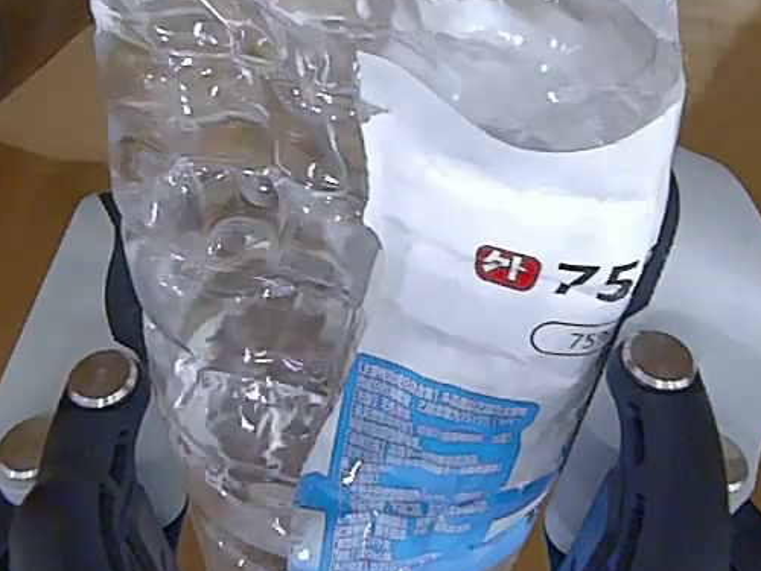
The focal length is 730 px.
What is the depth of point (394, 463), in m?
0.090
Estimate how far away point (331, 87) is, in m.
0.076
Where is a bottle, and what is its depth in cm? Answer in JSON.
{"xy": [385, 19], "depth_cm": 7.3}
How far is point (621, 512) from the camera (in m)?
0.072
